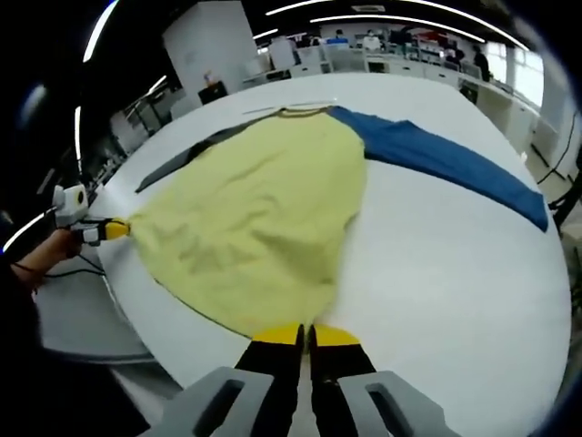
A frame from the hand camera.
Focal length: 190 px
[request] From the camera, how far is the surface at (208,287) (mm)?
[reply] 164 mm.
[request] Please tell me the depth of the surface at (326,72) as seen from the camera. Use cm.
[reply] 164 cm.
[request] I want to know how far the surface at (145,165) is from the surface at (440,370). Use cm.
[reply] 96 cm.
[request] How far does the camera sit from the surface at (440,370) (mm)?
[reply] 85 mm.
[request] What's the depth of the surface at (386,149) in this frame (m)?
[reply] 0.22 m.
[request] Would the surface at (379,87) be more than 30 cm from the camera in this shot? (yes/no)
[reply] Yes.
